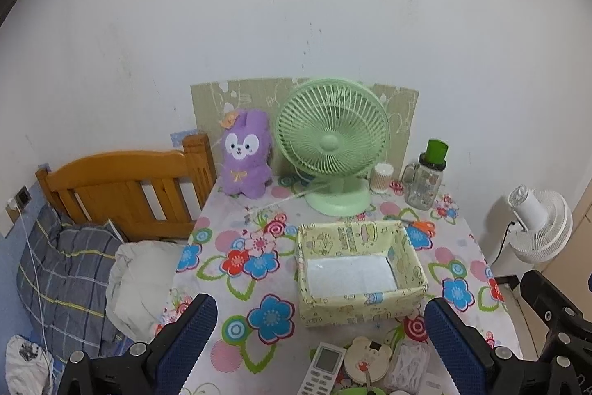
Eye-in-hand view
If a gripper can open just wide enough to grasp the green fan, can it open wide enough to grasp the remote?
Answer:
yes
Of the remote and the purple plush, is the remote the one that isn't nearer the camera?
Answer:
no
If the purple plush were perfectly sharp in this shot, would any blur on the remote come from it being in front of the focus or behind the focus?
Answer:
in front of the focus
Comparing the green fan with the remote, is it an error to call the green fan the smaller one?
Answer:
yes
